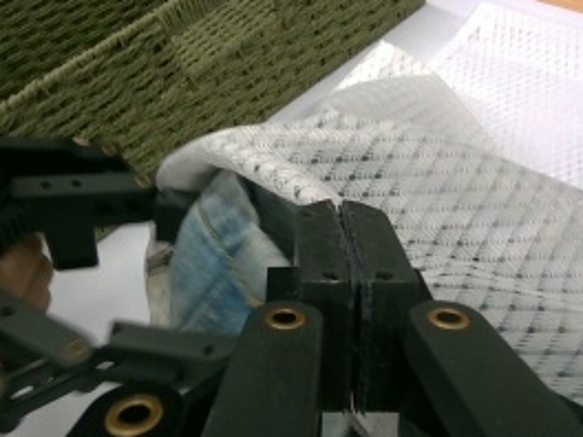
From where the picture was taken, the spot at (x=199, y=60) is about 12.7 in away.
Seen from the camera, of the spot at (x=581, y=126) and the spot at (x=51, y=354) the further one is the spot at (x=581, y=126).
Between the spot at (x=266, y=343) and the spot at (x=257, y=197), the one lying at greater depth is the spot at (x=257, y=197).
The spot at (x=462, y=14) is at a depth of 15.9 in.
The spot at (x=153, y=363) lies at roughly 5.6 in from the camera.
